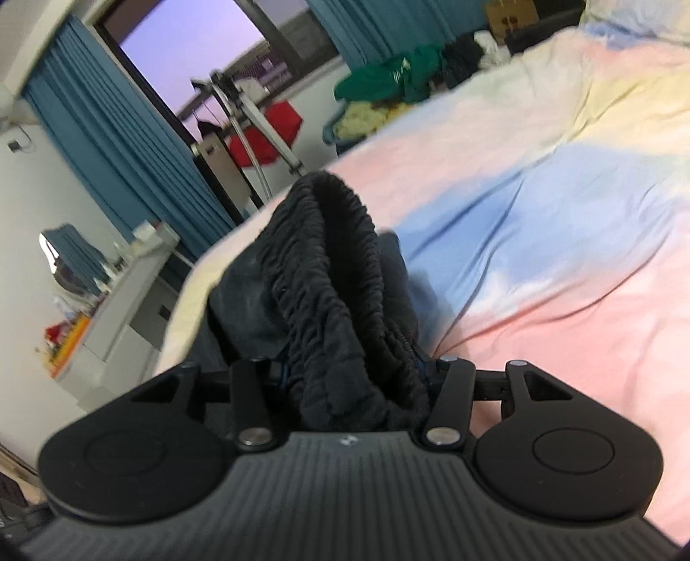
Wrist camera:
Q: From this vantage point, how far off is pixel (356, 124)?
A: about 1582 millimetres
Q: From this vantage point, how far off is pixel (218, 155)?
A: about 1319 millimetres
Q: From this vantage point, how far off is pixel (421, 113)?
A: about 690 millimetres
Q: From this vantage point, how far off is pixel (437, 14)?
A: about 1406 millimetres
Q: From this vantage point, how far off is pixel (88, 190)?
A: about 1780 millimetres
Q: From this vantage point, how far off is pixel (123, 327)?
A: about 1307 millimetres
